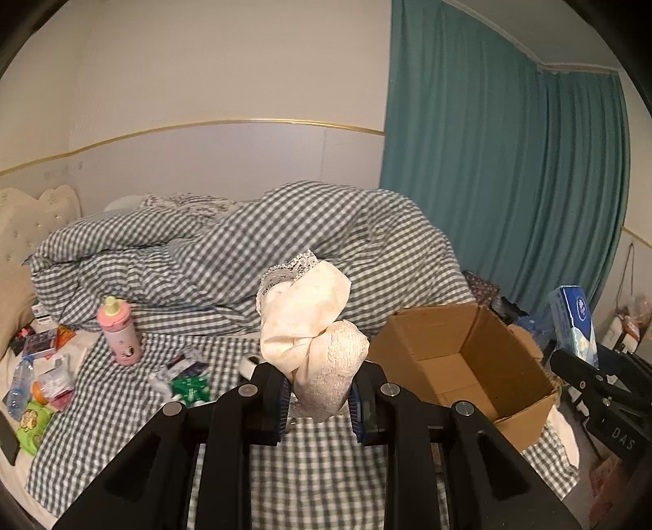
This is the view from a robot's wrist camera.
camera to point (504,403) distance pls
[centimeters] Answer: 35.6 centimeters
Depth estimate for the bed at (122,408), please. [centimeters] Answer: 33.3 centimeters
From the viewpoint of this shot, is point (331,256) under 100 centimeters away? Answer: Yes
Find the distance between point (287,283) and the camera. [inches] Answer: 4.2 inches
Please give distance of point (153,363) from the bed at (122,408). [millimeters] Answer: 145 millimeters
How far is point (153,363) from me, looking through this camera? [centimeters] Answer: 46.5 centimeters
